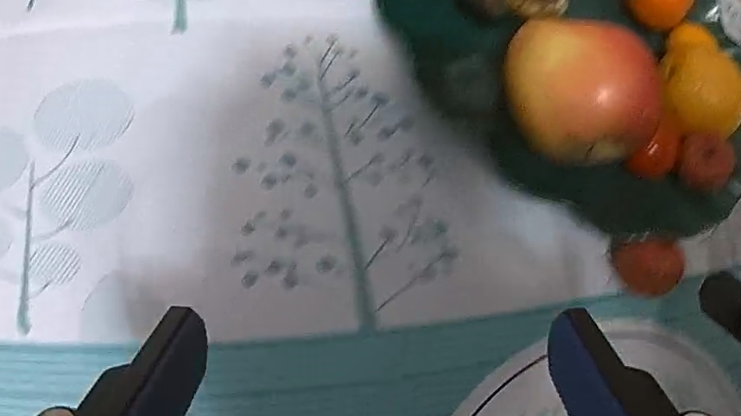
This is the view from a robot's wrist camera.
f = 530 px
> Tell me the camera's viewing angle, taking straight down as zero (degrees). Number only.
24
